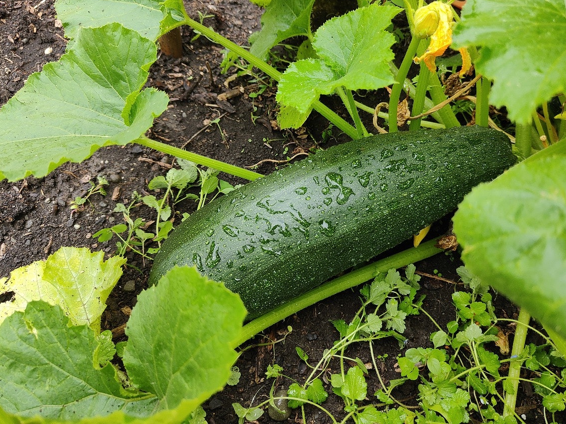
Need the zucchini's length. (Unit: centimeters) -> 37.8 centimetres
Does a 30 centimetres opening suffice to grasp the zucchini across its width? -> yes
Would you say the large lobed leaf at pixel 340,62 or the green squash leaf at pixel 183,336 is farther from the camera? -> the large lobed leaf
